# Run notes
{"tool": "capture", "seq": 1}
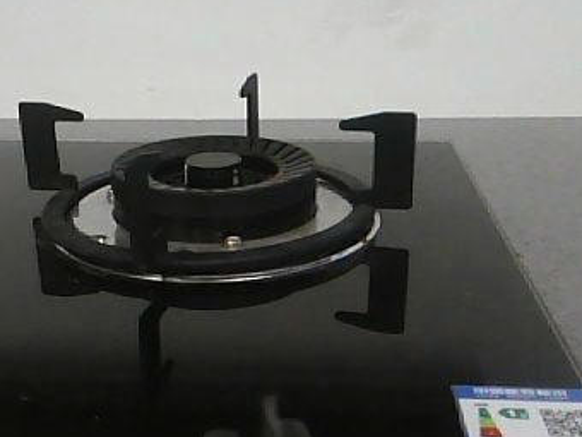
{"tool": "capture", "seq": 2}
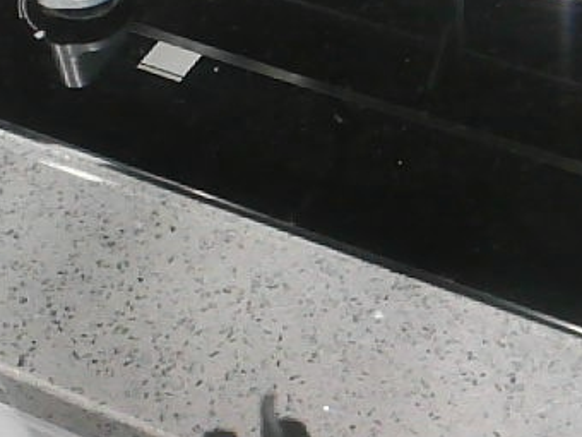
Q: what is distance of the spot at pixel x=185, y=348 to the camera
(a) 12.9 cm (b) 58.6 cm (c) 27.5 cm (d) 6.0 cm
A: c
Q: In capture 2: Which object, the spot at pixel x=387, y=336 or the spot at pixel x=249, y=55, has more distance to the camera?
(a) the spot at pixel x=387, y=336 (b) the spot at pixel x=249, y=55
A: b
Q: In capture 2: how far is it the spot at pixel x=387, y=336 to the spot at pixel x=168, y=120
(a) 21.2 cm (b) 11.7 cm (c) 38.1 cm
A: b
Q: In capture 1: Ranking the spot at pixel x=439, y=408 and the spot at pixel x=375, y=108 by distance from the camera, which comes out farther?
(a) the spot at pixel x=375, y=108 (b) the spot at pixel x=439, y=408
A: a
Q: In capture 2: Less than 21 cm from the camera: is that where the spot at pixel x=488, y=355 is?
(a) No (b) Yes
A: a
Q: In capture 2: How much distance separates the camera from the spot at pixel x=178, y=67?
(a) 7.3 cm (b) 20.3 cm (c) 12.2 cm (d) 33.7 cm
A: d
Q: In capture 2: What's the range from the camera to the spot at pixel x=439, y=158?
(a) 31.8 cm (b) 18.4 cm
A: a
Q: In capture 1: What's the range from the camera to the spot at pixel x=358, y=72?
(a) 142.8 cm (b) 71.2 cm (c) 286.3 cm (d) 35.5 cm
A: b
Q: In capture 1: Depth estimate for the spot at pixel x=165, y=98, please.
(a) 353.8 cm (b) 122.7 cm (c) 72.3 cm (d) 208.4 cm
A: c
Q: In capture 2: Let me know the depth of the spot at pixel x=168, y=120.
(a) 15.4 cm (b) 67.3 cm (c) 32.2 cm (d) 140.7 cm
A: c
